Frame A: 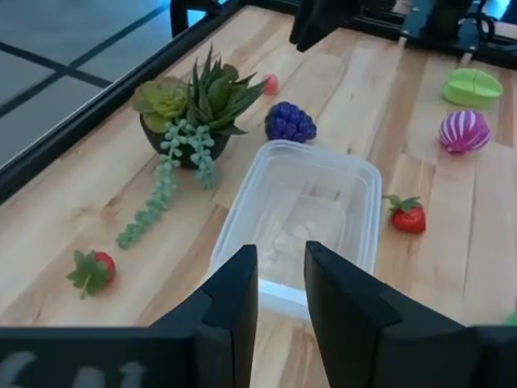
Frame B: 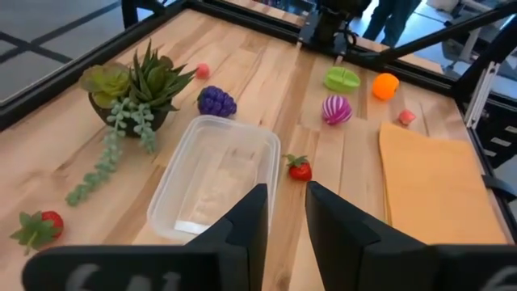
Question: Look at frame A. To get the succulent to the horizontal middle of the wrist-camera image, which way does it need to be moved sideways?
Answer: right

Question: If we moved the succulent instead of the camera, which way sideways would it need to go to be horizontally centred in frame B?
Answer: right

